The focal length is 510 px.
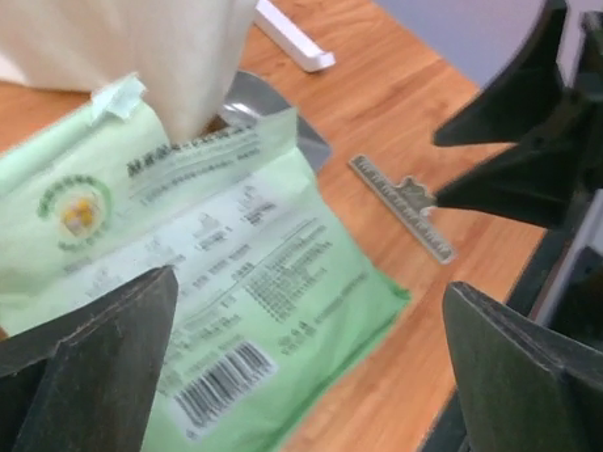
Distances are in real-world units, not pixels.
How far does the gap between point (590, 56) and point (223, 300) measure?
0.887 feet

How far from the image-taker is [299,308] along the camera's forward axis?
37.0 centimetres

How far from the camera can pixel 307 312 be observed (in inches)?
14.55

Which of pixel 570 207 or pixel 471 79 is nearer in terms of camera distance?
pixel 570 207

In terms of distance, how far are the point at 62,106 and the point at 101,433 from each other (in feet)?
1.417

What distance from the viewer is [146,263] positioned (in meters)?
0.364

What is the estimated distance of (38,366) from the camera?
0.079 metres

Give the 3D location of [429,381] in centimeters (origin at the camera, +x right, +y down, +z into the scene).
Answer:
(11.2, 13.6, 44.5)

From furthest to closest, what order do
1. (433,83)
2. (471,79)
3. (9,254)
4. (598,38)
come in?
1. (471,79)
2. (433,83)
3. (9,254)
4. (598,38)

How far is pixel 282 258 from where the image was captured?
386 mm

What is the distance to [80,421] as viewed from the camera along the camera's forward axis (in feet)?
0.303

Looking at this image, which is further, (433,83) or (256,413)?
(433,83)

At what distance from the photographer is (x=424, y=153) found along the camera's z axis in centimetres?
62.1

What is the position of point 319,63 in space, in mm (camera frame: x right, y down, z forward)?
(21, -194, 609)

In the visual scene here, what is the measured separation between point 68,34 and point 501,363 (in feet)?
1.464

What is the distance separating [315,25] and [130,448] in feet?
2.161

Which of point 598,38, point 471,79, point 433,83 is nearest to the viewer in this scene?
point 598,38

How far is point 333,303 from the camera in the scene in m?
0.378

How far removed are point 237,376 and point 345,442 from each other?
0.118 meters

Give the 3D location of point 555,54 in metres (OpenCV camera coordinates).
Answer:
(0.157, -0.106, 0.311)

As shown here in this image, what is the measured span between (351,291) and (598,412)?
322 mm

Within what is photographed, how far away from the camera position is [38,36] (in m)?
0.430

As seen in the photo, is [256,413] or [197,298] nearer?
[256,413]
